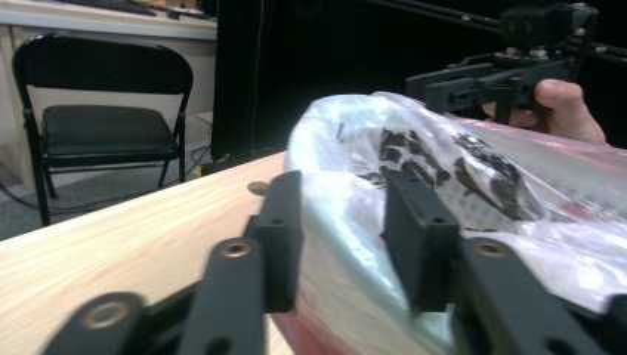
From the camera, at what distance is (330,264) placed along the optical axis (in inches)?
3.86

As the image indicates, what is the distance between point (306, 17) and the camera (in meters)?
1.493

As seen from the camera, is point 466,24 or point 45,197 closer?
point 45,197

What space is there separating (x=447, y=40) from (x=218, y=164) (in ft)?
3.939

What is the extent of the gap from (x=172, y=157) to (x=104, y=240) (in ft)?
2.648

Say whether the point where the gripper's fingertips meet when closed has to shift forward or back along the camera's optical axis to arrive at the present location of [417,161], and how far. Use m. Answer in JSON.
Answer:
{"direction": "forward", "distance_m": 0.116}

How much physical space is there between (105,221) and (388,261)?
451mm

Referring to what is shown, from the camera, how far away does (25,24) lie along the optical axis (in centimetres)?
106.5

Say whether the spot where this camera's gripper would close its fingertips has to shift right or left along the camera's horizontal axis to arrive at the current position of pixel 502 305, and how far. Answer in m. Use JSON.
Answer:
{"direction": "right", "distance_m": 0.022}

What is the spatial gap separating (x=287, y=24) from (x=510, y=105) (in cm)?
149.2

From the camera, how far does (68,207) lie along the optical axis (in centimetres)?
132.0

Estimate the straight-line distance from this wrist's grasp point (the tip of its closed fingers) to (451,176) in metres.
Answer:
0.143

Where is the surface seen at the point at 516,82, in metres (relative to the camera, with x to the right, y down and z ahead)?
(0.160, -0.074, 0.248)

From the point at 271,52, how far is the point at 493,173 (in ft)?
5.033

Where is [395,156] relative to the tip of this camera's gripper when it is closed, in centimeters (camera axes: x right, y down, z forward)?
(4.8, -2.1, 11.4)

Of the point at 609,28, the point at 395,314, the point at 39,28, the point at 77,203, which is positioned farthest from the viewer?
the point at 77,203

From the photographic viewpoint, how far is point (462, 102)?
25.3 centimetres

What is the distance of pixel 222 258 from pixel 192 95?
188.7 centimetres

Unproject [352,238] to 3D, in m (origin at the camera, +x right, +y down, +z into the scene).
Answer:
(0.012, 0.019, 0.096)

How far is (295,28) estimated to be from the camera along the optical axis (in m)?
1.539

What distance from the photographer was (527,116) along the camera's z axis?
0.285m

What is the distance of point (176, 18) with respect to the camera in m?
1.581

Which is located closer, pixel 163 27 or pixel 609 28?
pixel 609 28

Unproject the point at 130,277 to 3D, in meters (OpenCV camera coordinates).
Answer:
(-0.206, 0.114, 0.361)

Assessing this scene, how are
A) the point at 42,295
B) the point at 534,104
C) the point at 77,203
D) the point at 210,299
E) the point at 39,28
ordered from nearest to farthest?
the point at 210,299, the point at 534,104, the point at 42,295, the point at 39,28, the point at 77,203

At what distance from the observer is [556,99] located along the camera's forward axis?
0.255 meters
